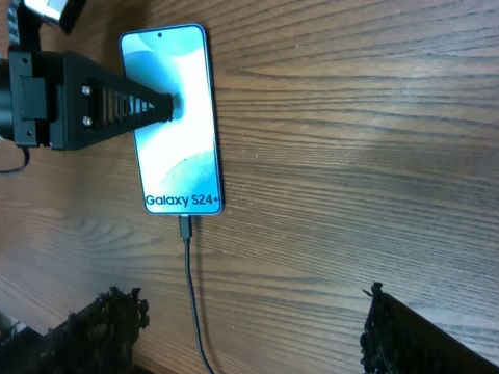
- With depth held fixed, what translation aligns the gripper with the phone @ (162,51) (cm)?
- 7.9 centimeters to the left, 5.7 centimeters up
- Determine the axial distance between the fingertips and the phone. Give it in cm.
- 22.7 centimeters
